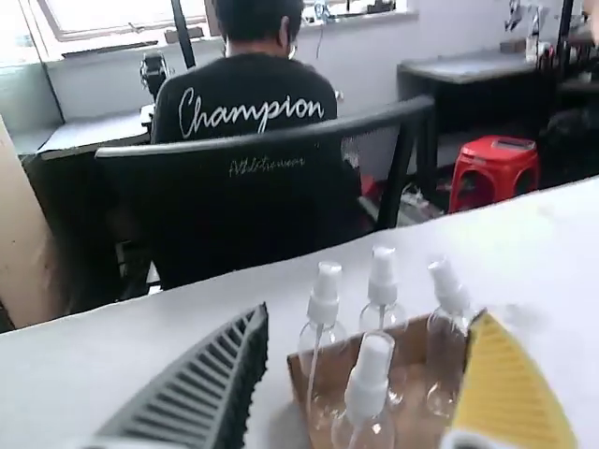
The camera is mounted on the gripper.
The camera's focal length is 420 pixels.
1 ft: is the chair at (262, 178) farther than that from the camera? (Y/N)
Y
At what distance from the camera does the point at (477, 78) appear? (in feet)
5.9 ft
Please compare the point at (140, 349) and the point at (66, 49) and say which is nearer to the camera.
the point at (140, 349)
Quick sanity check: the point at (500, 134) more than 10 ft out from the camera? (Y/N)
N
